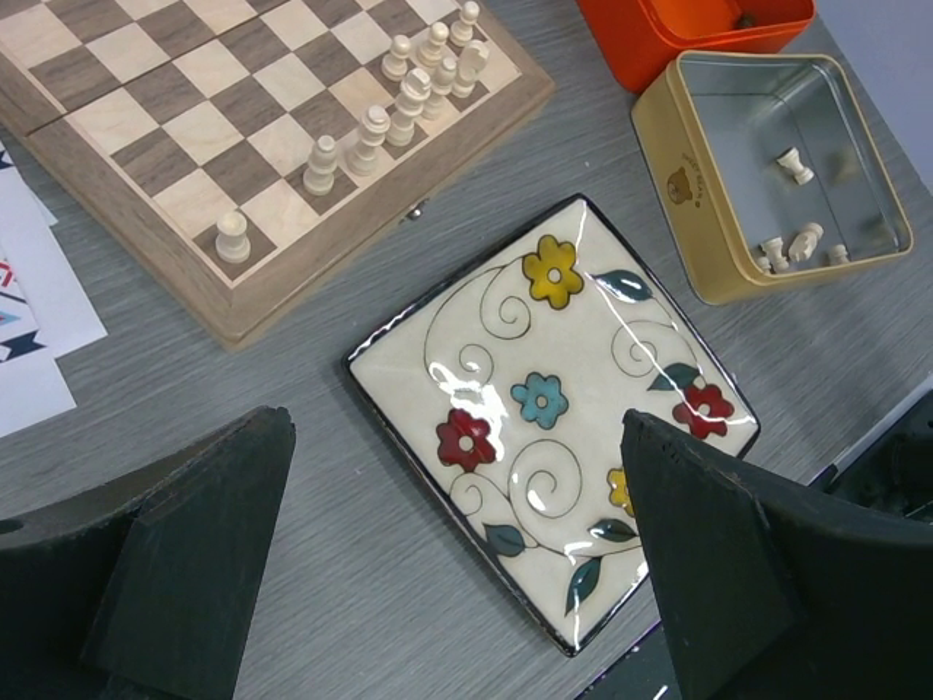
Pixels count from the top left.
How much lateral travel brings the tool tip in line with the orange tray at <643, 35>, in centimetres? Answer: right: 13.8 cm
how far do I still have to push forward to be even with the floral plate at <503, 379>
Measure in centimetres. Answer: 12.9 cm
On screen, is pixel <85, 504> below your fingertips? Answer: yes
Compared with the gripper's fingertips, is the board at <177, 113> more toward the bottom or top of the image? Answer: top
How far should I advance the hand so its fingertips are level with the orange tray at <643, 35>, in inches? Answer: 14.6 in
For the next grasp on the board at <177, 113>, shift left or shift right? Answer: left
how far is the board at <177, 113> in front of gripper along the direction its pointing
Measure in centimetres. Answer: 21.7 cm
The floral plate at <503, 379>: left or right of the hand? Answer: right
